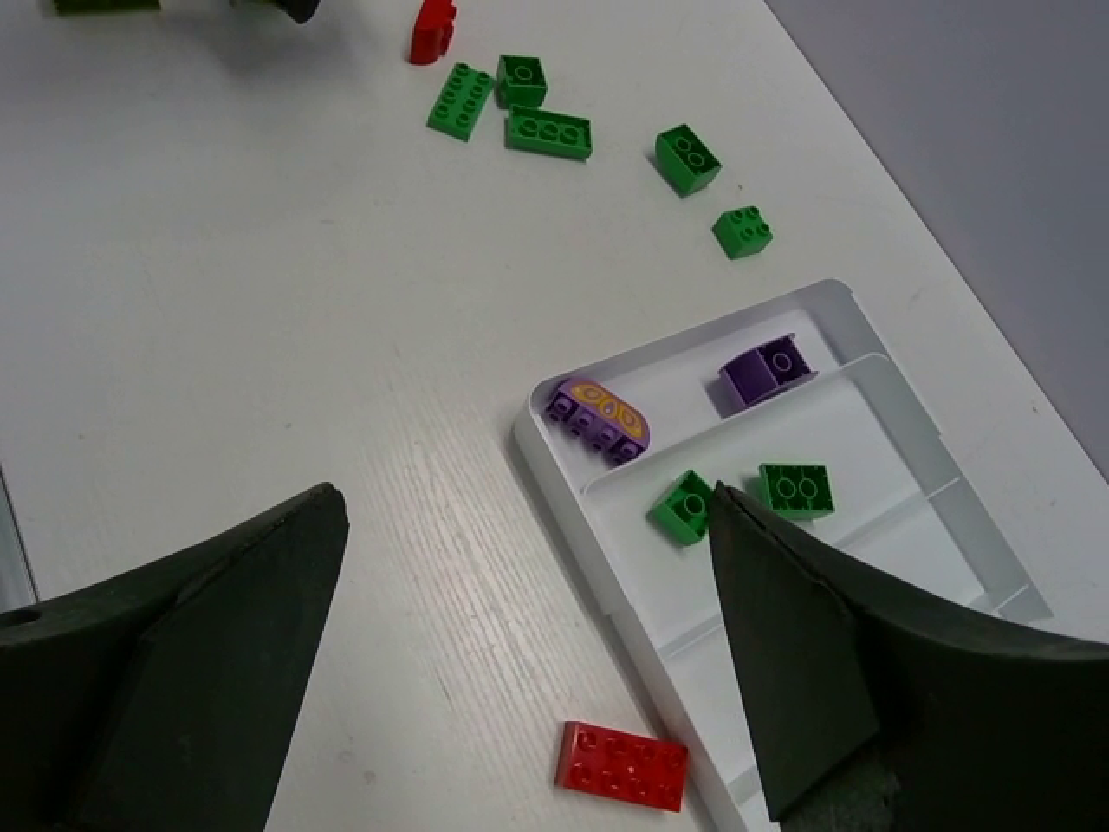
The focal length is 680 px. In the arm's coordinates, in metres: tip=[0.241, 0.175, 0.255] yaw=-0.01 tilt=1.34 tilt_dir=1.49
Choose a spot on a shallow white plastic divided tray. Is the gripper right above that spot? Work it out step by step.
Shallow white plastic divided tray: at (910, 519)
Where the gripper would land: (412, 645)
Gap right in the image ≈ 0.334 m
Gap up in the image ≈ 0.098 m
Image right, in the arm's axes = (cos(yaw), sin(yaw)) = (cos(-0.01), sin(-0.01)) = (1.000, -0.010)
Image up, in the arm's axes = (-sin(yaw), cos(yaw)) = (0.010, 1.000)
Move = gap right * image right + gap up * image up = 0.334 * (1.000, -0.010) + 0.098 * (0.010, 1.000) = (0.335, 0.095) m
Goal = tip + move = (0.241, 0.175) + (0.335, 0.095) = (0.576, 0.270) m
Distance to move = sqrt(0.335^2 + 0.095^2) = 0.348 m
Lined up (within 0.02 m)? 0.348 >= 0.02, so no
